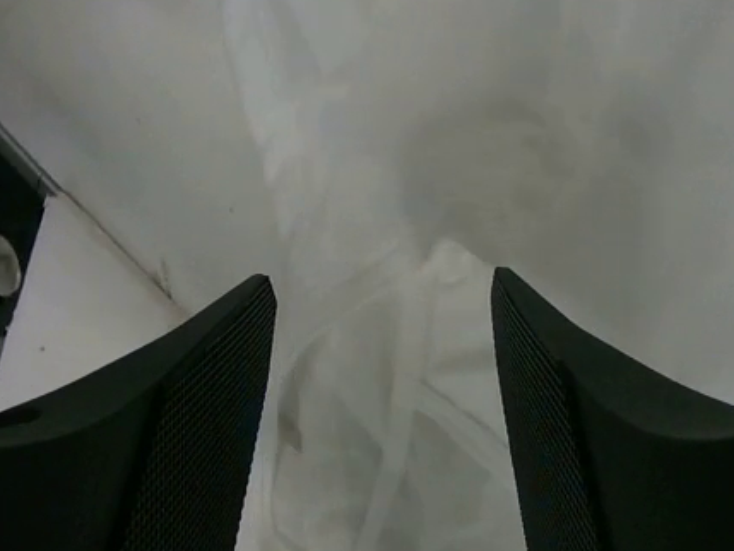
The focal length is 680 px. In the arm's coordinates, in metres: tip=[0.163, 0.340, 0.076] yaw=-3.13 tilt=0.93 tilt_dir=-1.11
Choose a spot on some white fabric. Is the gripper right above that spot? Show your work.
White fabric: pixel (599, 38)
Spot straight below the gripper: (487, 251)
Gap right in the image ≈ 0.034 m
Gap up in the image ≈ 0.059 m
Image right, in the arm's axes = (cos(yaw), sin(yaw)) = (cos(-3.13), sin(-3.13)) = (-1.000, -0.012)
Image up, in the arm's axes = (-sin(yaw), cos(yaw)) = (0.012, -1.000)
Move = gap right × image right + gap up × image up = 0.034 × (-1.000, -0.012) + 0.059 × (0.012, -1.000) = (-0.033, -0.059) m
Goal = tip + move = (0.163, 0.340) + (-0.033, -0.059) = (0.130, 0.281) m
Length of the move = √((-0.033)² + (-0.059)²) = 0.068 m
Lined up (within 0.02 m)? 0.068 ≥ 0.02, so no
